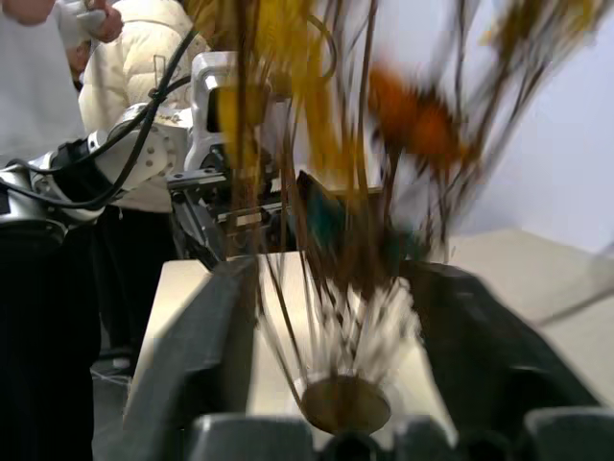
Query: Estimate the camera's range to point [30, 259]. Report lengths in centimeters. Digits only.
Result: 32.3
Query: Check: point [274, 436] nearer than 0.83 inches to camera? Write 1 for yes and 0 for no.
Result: 0
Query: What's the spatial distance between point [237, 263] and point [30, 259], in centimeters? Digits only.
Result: 32.4
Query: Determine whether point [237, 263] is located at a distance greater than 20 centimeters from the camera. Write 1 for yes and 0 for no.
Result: 0
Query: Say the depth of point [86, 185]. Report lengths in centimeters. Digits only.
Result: 29.8
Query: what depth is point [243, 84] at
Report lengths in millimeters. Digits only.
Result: 87
